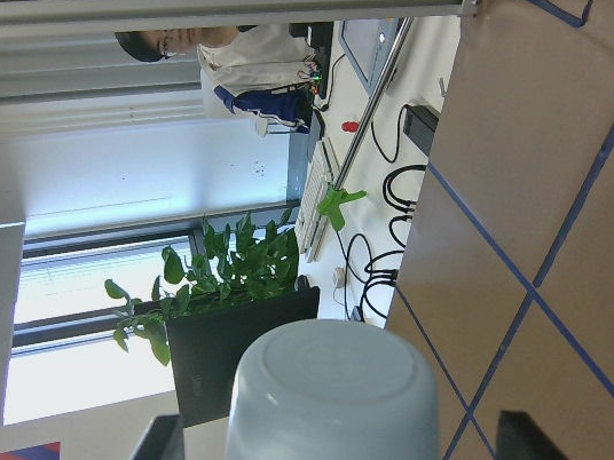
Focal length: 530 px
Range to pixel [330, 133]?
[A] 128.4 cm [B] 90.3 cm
[A]
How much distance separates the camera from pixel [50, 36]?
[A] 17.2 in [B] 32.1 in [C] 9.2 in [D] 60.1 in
[A]
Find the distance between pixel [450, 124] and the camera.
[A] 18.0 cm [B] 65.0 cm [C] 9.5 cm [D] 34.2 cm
[B]
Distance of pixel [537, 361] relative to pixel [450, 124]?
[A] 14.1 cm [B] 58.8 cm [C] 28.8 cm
[C]
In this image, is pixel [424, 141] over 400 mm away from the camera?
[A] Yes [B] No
[A]
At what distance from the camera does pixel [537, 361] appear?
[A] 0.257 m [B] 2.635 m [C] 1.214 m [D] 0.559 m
[D]
